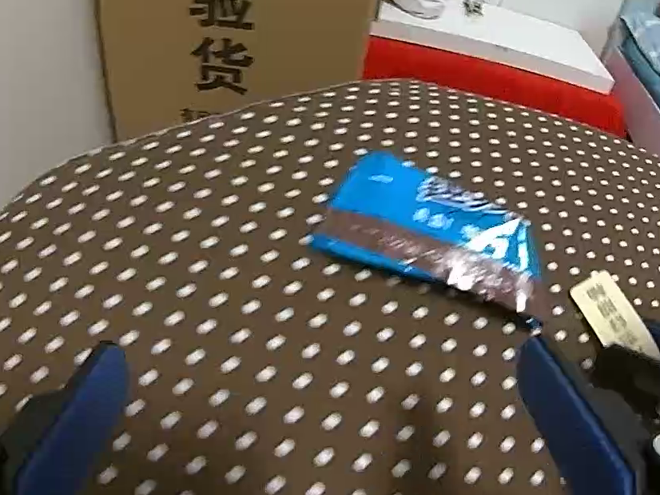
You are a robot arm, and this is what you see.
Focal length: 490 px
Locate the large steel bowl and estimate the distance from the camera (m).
No large steel bowl visible.
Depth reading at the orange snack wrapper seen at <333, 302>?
No orange snack wrapper in view.
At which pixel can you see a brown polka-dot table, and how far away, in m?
<238, 311>, 0.168 m
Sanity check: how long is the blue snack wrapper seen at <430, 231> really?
0.089 m.
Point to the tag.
<614, 315>
